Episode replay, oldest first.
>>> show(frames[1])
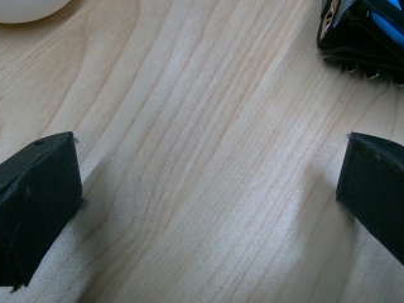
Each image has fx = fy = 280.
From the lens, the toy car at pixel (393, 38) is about 10.1 cm away.
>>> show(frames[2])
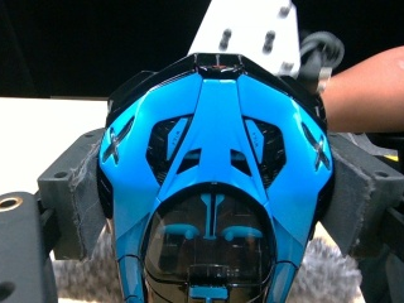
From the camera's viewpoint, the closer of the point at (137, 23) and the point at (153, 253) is the point at (153, 253).
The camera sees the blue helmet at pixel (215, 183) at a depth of 7.4 cm.
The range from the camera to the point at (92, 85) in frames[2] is 110.4 cm.
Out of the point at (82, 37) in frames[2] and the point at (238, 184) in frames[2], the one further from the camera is the point at (82, 37) in frames[2].
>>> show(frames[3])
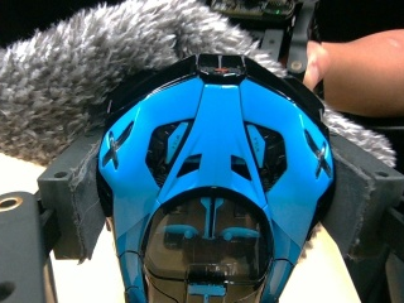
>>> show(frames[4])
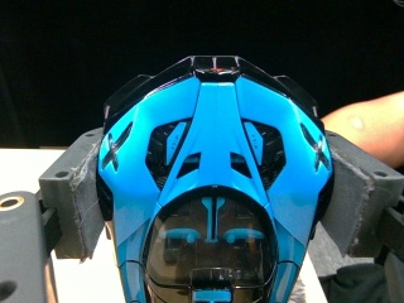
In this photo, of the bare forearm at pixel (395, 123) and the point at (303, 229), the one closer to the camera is the point at (303, 229).
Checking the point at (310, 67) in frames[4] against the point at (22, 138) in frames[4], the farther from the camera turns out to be the point at (22, 138) in frames[4].
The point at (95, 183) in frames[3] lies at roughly 8.3 cm from the camera.
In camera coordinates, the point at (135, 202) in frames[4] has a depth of 7.7 cm.
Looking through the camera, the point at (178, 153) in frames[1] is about 10.4 cm away.
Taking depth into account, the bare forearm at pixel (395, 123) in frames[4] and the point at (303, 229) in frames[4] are 34.3 cm apart.
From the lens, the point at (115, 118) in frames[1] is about 10.8 cm away.
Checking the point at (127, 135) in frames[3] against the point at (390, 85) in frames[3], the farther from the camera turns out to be the point at (390, 85) in frames[3].
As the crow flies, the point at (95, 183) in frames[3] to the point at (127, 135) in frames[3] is 2.0 cm.
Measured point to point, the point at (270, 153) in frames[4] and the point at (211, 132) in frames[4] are 1.8 cm apart.
